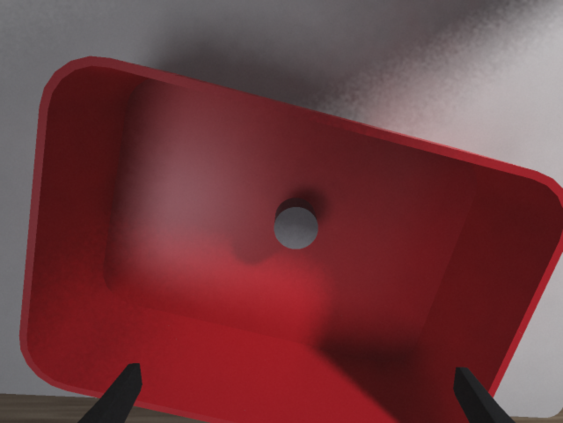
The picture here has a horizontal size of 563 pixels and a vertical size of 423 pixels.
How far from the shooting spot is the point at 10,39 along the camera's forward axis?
0.680ft

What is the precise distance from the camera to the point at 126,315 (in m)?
0.23

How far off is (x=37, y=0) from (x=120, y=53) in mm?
47

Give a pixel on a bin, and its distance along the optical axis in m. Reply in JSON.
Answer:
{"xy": [249, 307], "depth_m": 0.243}

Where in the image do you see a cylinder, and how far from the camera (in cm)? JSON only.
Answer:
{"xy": [296, 223], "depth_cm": 20.7}

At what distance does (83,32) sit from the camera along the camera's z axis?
0.675 ft

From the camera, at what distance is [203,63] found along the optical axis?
0.686 ft

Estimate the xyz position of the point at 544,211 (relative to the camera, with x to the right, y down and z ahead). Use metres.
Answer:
(0.107, 0.000, 0.163)

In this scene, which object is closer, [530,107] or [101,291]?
[530,107]

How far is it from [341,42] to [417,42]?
0.127 feet

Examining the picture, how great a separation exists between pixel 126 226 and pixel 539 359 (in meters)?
0.27

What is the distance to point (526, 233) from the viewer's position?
173 millimetres

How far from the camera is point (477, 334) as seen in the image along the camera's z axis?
190 mm

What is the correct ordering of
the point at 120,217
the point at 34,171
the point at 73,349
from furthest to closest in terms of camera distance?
the point at 120,217 > the point at 73,349 > the point at 34,171

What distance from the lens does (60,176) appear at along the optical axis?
0.535ft

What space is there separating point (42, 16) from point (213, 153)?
4.30 inches

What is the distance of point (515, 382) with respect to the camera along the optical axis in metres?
0.26

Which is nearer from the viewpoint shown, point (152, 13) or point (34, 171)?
point (34, 171)

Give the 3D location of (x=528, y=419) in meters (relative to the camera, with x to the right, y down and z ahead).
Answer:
(0.165, 0.139, 0.268)
